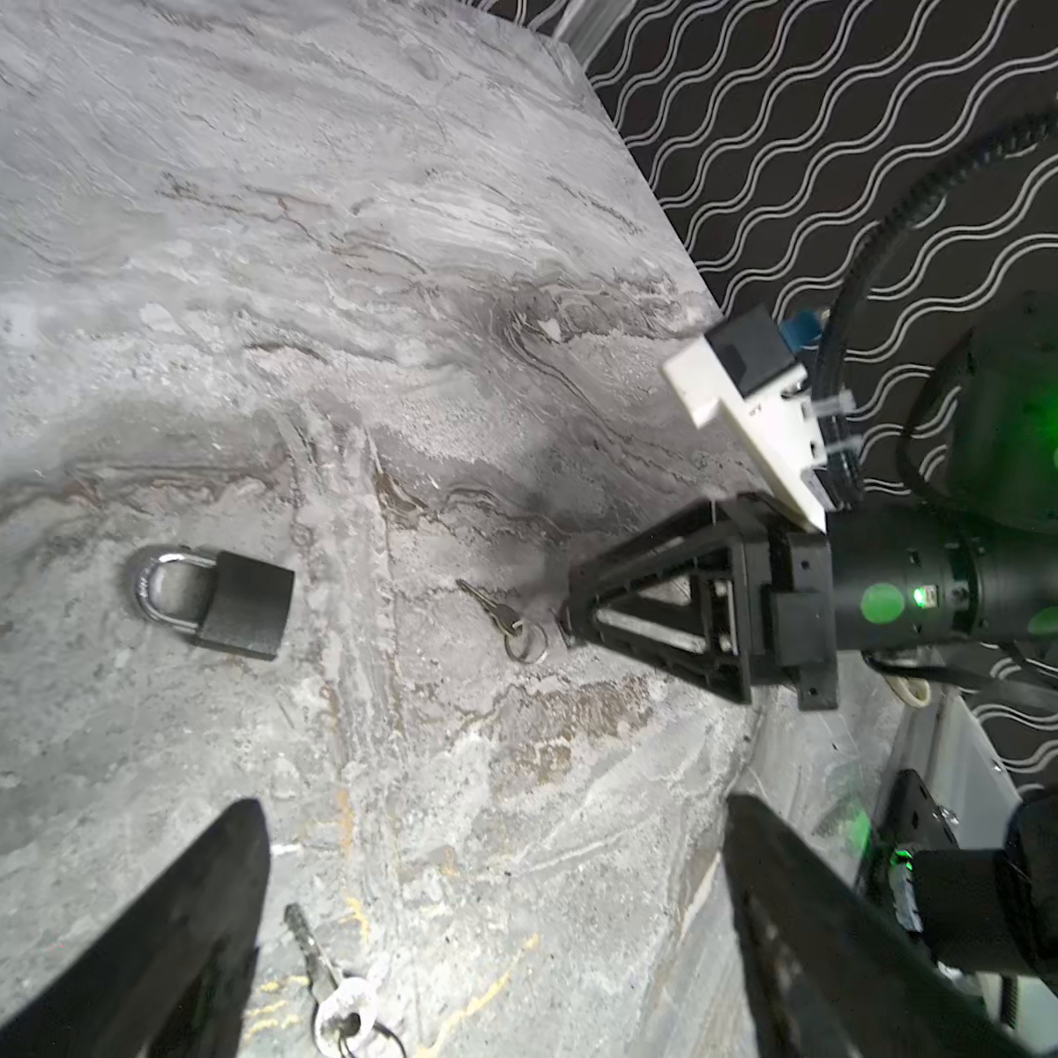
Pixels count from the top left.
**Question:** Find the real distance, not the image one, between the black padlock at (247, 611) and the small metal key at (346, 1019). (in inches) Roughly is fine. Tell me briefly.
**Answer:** Roughly 5 inches.

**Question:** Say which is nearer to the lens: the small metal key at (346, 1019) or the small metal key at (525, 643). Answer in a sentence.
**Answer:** It's the small metal key at (346, 1019).

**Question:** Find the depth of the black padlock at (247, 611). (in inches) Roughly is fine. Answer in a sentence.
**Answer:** The black padlock at (247, 611) sits about 8 inches away.

